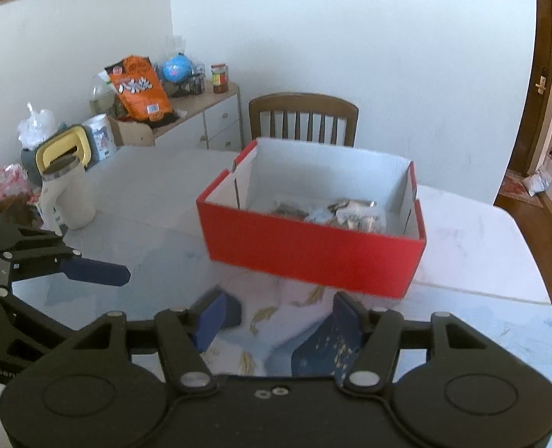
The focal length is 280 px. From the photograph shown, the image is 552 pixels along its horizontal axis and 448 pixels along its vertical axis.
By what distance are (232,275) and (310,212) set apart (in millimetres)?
187

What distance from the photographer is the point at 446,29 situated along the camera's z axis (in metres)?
0.766

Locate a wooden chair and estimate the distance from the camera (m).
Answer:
[304,103], 1.109 m

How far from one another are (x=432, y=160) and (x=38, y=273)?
134.2cm

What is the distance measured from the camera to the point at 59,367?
4.9 cm

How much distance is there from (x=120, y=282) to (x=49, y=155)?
2.088 ft

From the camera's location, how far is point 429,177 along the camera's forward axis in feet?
3.843

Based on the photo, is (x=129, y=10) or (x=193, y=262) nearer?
(x=193, y=262)

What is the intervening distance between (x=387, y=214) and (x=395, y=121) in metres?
0.787

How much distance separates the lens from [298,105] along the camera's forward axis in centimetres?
112.0

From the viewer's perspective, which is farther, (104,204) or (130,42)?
(130,42)

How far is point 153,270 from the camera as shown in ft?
1.325

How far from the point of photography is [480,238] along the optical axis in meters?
0.434

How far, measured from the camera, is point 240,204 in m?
0.485

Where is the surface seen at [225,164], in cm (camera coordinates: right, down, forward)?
(-11.9, -14.3, 66.5)

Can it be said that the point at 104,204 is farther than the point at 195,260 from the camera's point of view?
Yes

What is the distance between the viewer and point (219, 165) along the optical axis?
661mm

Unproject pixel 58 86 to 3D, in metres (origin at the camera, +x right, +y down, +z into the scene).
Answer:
(-0.729, -0.465, 0.671)
